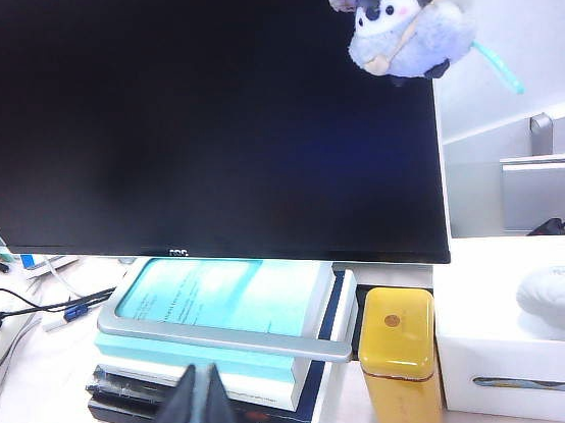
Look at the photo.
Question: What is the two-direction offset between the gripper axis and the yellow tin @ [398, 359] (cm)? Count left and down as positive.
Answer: [-13.2, 23.7]

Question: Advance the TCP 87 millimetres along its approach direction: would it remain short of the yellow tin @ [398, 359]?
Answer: Yes

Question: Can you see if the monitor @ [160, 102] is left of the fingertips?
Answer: Yes

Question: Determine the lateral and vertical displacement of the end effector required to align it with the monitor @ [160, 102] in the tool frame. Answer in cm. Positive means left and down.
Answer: [6.5, 5.2]

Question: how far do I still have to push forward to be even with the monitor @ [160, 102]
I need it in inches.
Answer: 11.6

